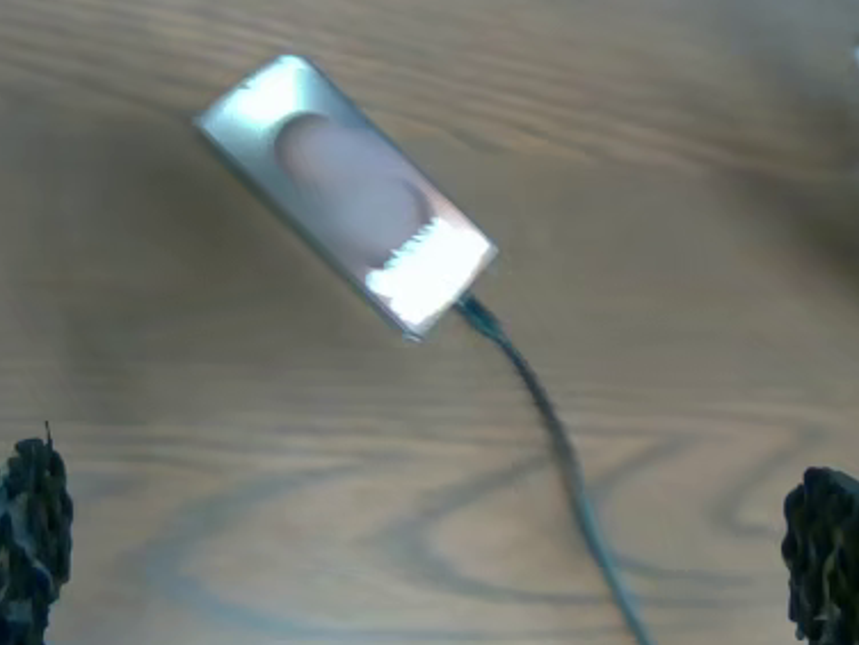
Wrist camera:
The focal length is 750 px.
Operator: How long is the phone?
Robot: about 0.162 m
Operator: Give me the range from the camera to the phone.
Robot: about 0.397 m
